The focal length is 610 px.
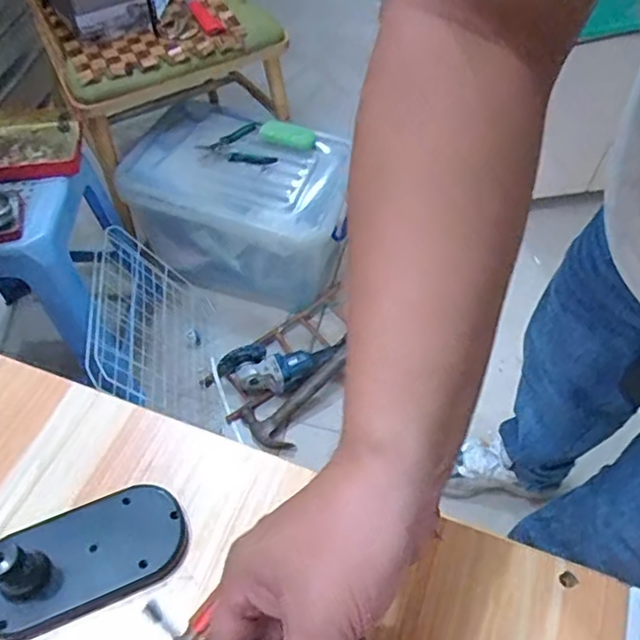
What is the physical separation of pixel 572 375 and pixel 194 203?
811 millimetres

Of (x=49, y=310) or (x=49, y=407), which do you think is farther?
(x=49, y=310)

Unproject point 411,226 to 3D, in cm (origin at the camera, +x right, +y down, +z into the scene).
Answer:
(4.4, -4.5, 29.4)

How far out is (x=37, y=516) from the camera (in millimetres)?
403

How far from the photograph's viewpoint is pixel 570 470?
1054mm

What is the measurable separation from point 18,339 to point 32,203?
63.0 centimetres

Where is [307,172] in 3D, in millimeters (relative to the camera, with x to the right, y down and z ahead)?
(-27, -316, 1318)

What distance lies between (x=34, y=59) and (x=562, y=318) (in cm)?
139.6

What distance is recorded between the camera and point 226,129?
53.97 inches

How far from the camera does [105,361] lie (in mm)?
1055

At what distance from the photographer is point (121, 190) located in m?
1.268

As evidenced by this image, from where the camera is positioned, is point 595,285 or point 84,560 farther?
point 595,285

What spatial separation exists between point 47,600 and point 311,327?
3.482ft

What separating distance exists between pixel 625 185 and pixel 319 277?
3.535 ft

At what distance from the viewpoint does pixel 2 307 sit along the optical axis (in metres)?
1.470

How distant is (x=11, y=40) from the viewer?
1.403 m

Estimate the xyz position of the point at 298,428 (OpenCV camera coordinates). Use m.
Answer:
(-0.044, 0.221, 1.244)

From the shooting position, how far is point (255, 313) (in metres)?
1.480

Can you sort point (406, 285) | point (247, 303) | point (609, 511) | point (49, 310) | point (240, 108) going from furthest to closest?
point (240, 108)
point (247, 303)
point (49, 310)
point (609, 511)
point (406, 285)

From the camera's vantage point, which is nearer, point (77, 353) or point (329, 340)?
point (77, 353)

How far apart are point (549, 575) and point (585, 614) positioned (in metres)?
0.029

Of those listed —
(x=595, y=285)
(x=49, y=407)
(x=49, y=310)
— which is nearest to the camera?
(x=49, y=407)

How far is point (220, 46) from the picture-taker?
1.292 metres
